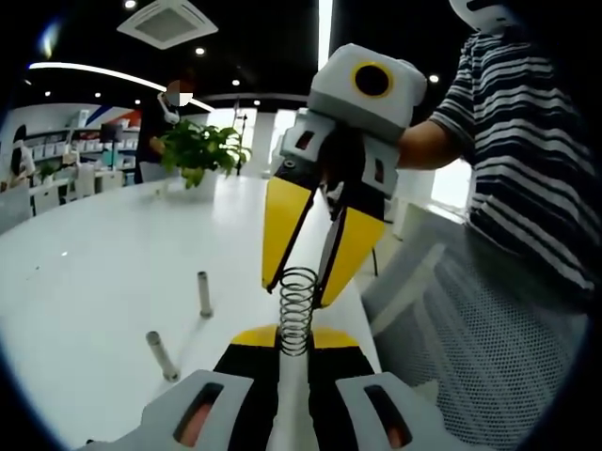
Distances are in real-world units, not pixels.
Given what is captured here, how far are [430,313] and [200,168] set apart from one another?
752 mm

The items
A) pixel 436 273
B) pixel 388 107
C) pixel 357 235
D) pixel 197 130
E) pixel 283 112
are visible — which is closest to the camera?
pixel 357 235

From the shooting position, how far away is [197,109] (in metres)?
4.134

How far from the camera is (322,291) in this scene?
77 mm

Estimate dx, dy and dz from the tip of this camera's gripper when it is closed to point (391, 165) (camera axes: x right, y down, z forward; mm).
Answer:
(61, -105, 4)

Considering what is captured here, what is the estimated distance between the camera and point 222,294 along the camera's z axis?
248 millimetres

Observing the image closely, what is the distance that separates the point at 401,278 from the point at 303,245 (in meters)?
0.243

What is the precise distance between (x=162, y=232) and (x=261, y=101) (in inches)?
201.50

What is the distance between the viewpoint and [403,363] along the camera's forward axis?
0.616 ft

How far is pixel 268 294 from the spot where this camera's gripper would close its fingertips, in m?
0.161

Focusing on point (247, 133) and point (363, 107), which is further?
point (247, 133)

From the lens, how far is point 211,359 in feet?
0.493

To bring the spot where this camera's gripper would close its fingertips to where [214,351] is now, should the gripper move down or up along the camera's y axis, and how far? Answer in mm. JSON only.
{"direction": "down", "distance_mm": 59}

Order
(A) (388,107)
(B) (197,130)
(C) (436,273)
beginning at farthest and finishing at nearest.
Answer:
(B) (197,130), (C) (436,273), (A) (388,107)

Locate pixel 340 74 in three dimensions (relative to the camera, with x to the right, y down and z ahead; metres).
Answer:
(0.030, -0.108, 0.101)

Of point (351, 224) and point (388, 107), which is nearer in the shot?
point (351, 224)

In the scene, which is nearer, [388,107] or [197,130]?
[388,107]

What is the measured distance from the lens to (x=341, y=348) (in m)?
0.078

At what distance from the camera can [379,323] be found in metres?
0.260

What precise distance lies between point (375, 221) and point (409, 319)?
21.5cm

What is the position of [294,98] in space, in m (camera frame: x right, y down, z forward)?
(-0.057, -3.122, 3.831)

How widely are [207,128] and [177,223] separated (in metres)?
0.407

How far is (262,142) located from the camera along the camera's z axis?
4.530 m

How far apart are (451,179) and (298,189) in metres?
4.086

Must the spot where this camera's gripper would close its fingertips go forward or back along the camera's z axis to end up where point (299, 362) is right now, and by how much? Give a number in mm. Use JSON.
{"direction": "forward", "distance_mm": 53}

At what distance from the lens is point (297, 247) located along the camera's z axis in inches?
17.34

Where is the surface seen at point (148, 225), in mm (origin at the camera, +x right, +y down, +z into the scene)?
(-388, -20, 414)
